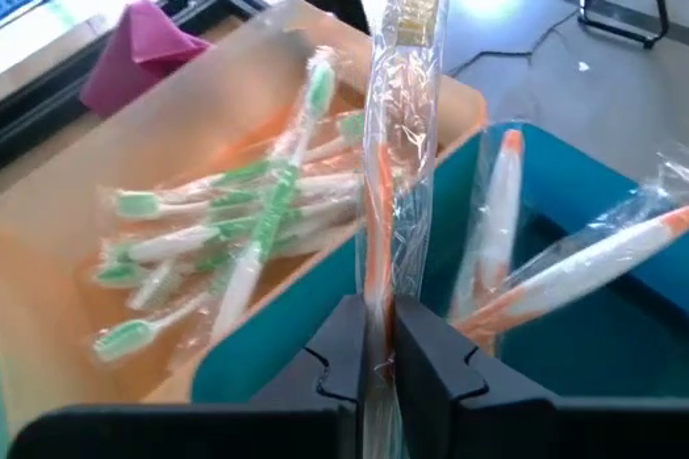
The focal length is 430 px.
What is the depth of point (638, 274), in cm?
18.7
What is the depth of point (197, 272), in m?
0.251
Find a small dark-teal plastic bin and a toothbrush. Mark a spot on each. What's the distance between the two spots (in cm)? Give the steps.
Small dark-teal plastic bin: pixel (652, 339), depth ≈ 18.2 cm
Toothbrush: pixel (605, 261), depth ≈ 14.3 cm
Difference across the image ≈ 5.8 cm
Depth difference = 18.2 − 14.3 = 3.9 cm
Distance = √(difference across the image² + depth difference²) = √(5.8² + 3.9²) = 7.0 cm
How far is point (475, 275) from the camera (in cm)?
16.6
